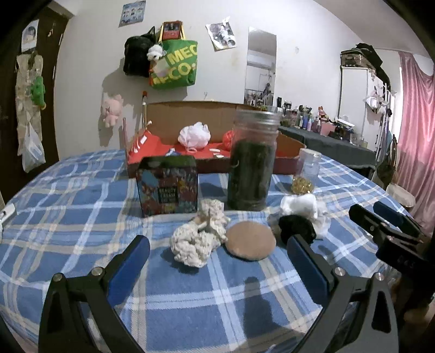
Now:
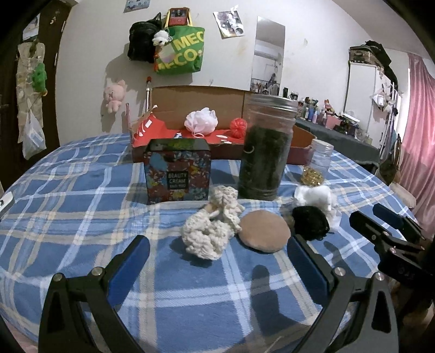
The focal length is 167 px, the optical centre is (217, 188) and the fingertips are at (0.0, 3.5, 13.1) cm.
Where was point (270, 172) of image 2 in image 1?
[256, 184]
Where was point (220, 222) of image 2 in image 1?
[204, 232]
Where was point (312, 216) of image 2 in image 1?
[296, 224]
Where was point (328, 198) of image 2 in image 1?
[314, 206]
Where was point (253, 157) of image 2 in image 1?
[239, 171]
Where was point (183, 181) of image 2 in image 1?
[173, 196]
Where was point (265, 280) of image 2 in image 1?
[250, 286]
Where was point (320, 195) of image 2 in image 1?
[305, 204]
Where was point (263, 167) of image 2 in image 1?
[249, 179]
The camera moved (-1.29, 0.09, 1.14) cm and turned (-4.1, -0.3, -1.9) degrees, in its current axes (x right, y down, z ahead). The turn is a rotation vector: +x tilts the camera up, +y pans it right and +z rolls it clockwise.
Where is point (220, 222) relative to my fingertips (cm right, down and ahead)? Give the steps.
In image 1: (204, 232)
Lens distortion: small
With the camera's turn undone = (204, 232) rotated by (4.1, 0.3, 1.9) degrees = (204, 219)
Parallax in x = 204 - 220 = -16 px
Pixels from centre = 204 - 217 = -13 px
Depth = (focal length * move right - pixels from centre * move ahead) / parallax = (167 * (-1.29) - (-13) * 1.14) / (-16) = (-215.43 - (-14.82)) / (-16) = -200.61 / (-16) = 12.5 cm
Right of the camera = (x - centre x) * depth / focal length = (220 - 217) * 12.5 / 167 = 0.2 cm
Down from the camera = (y - centre y) * depth / focal length = (222 - 188) * 12.5 / 167 = 2.5 cm
Offset = (right, down, depth) - fingertips = (0.2, 2.5, 12.5) - (0.0, 3.5, 13.1) = (0.2, -1.0, -0.6) cm
Is that point where the fingertips would close? maybe
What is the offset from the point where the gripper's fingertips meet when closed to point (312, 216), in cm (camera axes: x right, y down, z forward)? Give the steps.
In image 1: (296, 224)
Lens distortion: too large to triangulate
Depth ≈ 14.4 cm
Right of the camera ≈ 9.3 cm
Down from the camera ≈ 2.7 cm
Offset = (right, down, depth) - fingertips = (9.3, 2.7, 14.4) - (0.0, 3.5, 13.1) = (9.3, -0.8, 1.3) cm
Is that point where the fingertips would close? no
